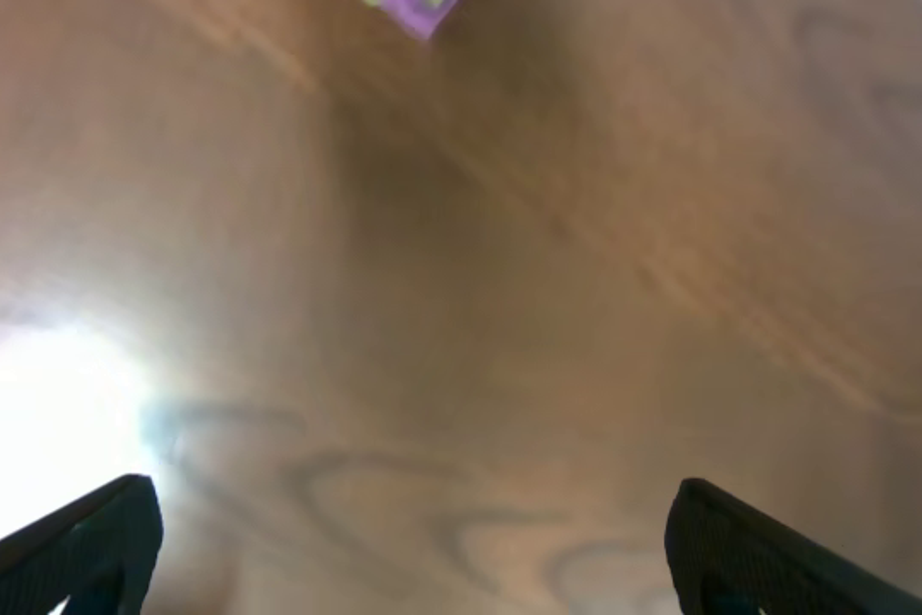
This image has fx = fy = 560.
> With a tolerance of 3.7 centimetres, is the gripper pointed at the purple cloth @ (417, 24)? Reply YES or NO.
NO
> Going 20 centimetres along the direction the fingers point: short of the purple cloth @ (417, 24) still? Reply YES or NO.
YES
